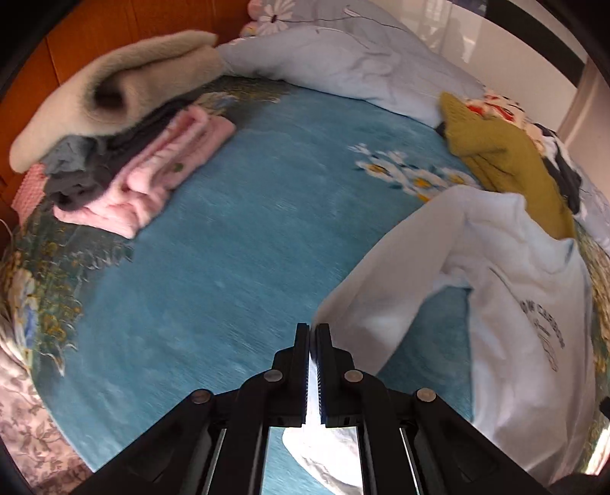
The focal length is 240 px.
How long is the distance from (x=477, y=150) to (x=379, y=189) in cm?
18.3

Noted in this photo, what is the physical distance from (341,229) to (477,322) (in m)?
0.17

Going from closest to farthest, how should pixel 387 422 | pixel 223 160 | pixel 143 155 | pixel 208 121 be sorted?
pixel 387 422, pixel 143 155, pixel 208 121, pixel 223 160

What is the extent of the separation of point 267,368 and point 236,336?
0.04m

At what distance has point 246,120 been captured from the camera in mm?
337

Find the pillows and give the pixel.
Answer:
(343,57)

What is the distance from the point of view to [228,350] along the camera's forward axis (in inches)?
6.69

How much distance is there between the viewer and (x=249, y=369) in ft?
0.54

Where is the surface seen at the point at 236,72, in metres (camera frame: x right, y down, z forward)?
(-0.191, -0.517, 0.437)

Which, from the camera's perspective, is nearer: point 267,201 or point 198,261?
point 198,261

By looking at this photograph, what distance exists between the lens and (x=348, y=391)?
0.07m

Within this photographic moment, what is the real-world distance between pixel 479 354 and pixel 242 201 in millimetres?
290

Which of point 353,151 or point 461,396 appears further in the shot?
point 353,151

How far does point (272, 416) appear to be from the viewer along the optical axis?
0.06 metres

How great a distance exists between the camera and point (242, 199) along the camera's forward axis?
9.72 inches

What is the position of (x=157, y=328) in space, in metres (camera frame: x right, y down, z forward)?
(-0.134, 0.054, 0.171)

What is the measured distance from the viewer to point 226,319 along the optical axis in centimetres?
18.2

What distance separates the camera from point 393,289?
0.16 meters
